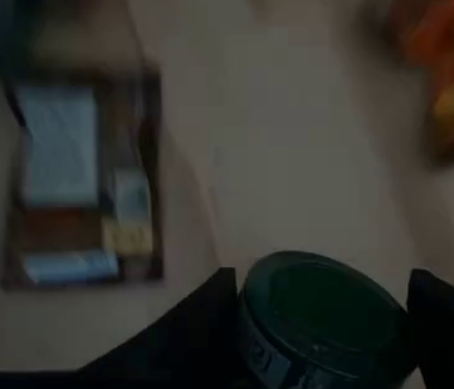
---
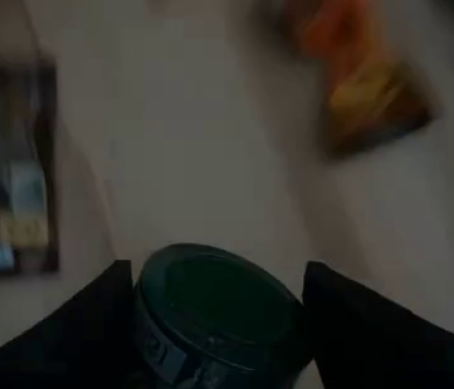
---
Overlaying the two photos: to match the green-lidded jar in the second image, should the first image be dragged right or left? left
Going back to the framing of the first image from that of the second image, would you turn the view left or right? left
